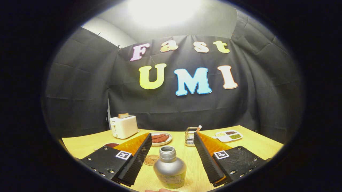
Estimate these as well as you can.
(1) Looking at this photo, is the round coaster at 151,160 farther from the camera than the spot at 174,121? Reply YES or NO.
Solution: NO
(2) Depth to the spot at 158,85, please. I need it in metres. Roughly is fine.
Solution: The camera is 0.82 metres from the spot at 158,85.
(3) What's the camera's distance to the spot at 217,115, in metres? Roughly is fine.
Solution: Maybe 0.71 metres.
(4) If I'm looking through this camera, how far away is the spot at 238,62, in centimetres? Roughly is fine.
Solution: Maybe 72 centimetres.
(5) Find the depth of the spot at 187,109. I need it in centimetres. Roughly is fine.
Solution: That's 77 centimetres.
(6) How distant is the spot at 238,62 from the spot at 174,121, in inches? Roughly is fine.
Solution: About 41 inches.
